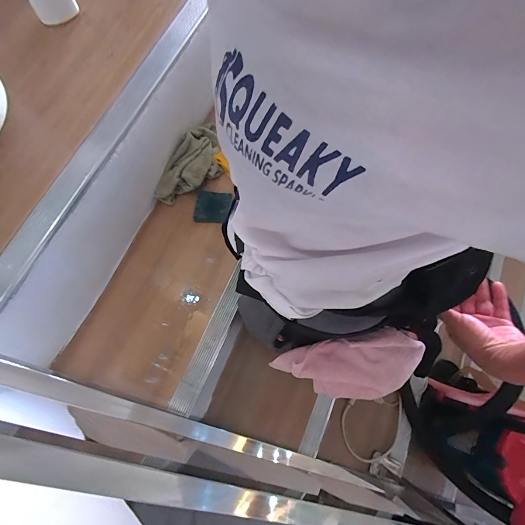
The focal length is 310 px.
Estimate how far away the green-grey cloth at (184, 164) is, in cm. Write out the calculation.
Opposite edges: (155, 190), (219, 150)
True span ≈ 16.7 cm
Span in pixels = √((219 - 155)² + (190 - 150)²) = 75 px
Depth = focal length × true span / span in pixels = 310 × 16.7 / 75 = 69.0 cm
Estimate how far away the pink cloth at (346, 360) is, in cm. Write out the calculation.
Opposite edges: (270, 367), (415, 336)
True span ≈ 20.2 cm
Span in pixels = √((415 - 270)² + (367 - 336)²) = 148 px
Depth = focal length × true span / span in pixels = 310 × 20.2 / 148 = 42.3 cm
